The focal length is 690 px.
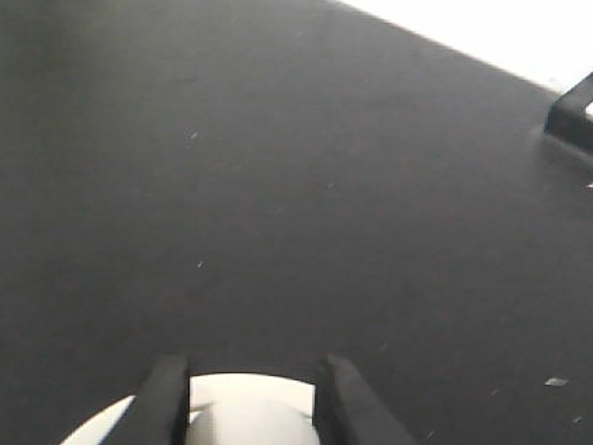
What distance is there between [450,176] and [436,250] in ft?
0.329

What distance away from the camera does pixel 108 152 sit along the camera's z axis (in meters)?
0.467

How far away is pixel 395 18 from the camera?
0.817 m

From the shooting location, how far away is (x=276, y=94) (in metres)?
0.589

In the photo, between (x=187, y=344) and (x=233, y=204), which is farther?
(x=233, y=204)

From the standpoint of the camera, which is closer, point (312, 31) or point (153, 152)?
point (153, 152)

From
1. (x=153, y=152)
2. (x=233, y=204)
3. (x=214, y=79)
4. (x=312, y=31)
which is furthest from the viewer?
(x=312, y=31)

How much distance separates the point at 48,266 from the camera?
34.8cm

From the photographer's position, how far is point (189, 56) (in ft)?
2.145

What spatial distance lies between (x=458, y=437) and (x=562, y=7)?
478 mm

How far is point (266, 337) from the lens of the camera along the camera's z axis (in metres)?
0.317

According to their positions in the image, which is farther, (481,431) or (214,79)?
(214,79)

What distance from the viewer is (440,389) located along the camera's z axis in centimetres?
30.0

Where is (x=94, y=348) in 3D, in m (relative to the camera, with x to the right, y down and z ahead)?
(-0.088, 0.056, 0.298)

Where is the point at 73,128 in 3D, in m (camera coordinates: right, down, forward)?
(-0.161, -0.068, 0.494)

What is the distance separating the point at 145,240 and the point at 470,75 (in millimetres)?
420

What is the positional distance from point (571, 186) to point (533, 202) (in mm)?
44

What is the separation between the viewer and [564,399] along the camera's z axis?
0.303 meters

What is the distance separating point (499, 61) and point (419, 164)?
0.870ft

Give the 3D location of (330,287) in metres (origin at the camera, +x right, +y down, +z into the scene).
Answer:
(0.018, 0.033, 0.356)

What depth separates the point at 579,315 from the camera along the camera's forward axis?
358 millimetres

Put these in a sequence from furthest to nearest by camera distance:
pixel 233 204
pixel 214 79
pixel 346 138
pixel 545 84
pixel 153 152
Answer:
1. pixel 545 84
2. pixel 214 79
3. pixel 346 138
4. pixel 153 152
5. pixel 233 204

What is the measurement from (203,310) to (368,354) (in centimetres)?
8.1
